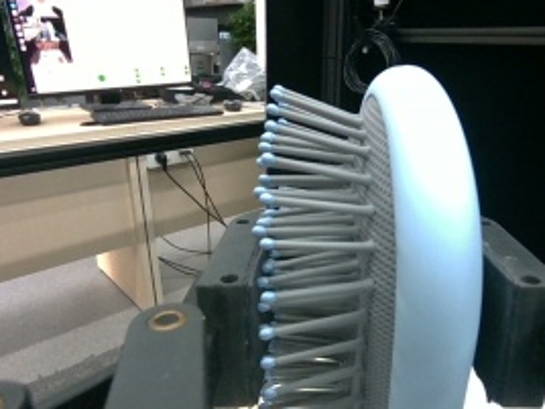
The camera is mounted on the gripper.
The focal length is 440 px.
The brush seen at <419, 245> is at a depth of 2.8 inches.
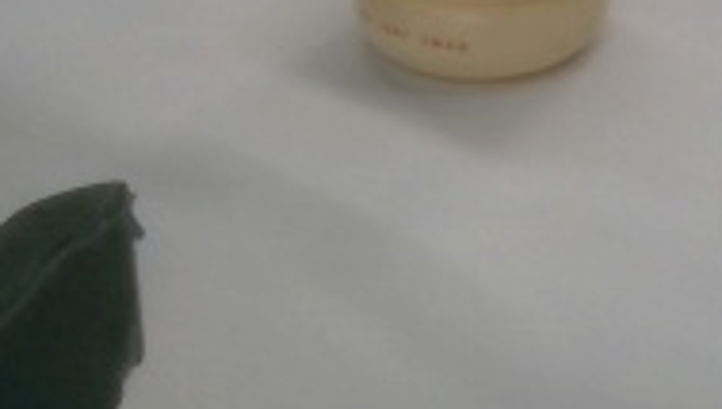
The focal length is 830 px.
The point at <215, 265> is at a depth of 9.9 inches.
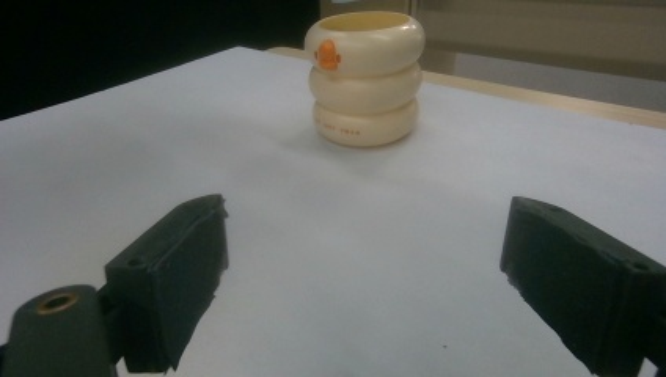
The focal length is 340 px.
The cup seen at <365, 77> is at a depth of 10.7 inches.
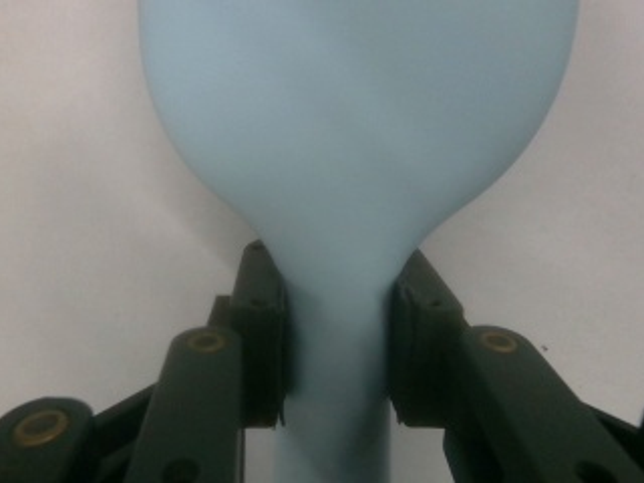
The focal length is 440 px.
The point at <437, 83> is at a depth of 2.9 inches.
